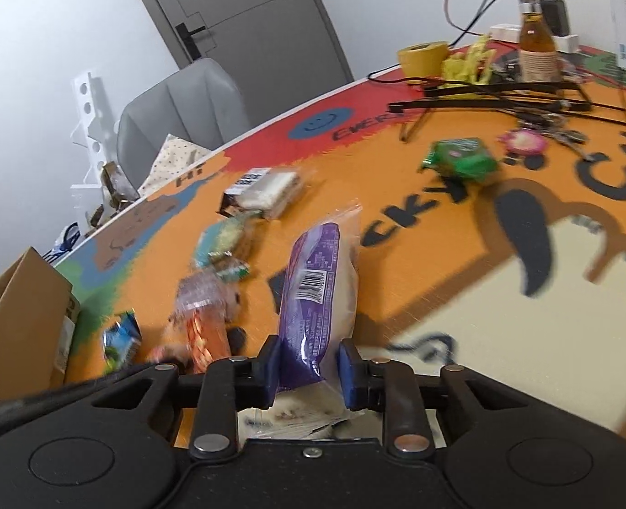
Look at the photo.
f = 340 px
As seen in the photo, which lies farther from the camera: the green packet seen at (463,159) or the long purple bread bag seen at (319,294)? Tell me briefly.
The green packet.
Depth estimate for pixel (548,202), please. Give it in cm. Tell me briefly.
About 20 cm.
Pixel (475,126) or pixel (358,56), which one's closer? Tell me briefly.
Pixel (475,126) sits closer.
Roughly how much farther back than pixel (280,199) is pixel (90,65) (cm)? Tell me briefly.
Around 109 cm deeper.
Less than 50 cm between the lens and pixel (258,204)? Answer yes or no.
Yes.
Less than 40 cm from the camera: is that where pixel (363,305) is? Answer yes or no.
Yes.
The green packet seen at (463,159) and the long purple bread bag seen at (319,294): distance (cm)? Tell me briefly.
Estimated: 15 cm.
